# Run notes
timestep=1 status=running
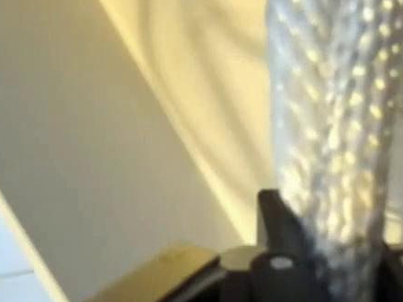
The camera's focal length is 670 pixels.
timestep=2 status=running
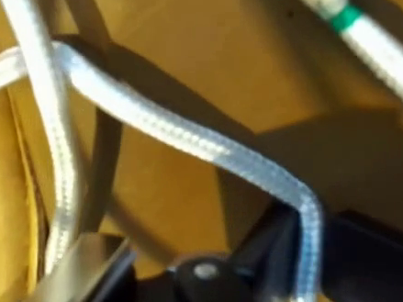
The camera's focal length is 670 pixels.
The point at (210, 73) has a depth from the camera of 15.4 cm.
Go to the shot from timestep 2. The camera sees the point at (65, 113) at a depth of 16.8 cm.
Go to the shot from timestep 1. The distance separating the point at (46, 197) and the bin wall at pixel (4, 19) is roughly 9.4 cm.
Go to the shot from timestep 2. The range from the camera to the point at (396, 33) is 13.1 cm.
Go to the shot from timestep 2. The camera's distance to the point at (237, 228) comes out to 17.1 cm.
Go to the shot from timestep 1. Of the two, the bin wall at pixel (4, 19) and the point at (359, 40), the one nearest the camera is the point at (359, 40).
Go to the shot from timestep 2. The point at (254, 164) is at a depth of 15.0 cm.
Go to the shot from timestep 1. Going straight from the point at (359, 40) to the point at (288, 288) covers 5.7 cm.
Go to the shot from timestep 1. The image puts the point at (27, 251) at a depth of 27.2 cm.
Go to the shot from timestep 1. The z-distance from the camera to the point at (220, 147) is 39.9 cm.
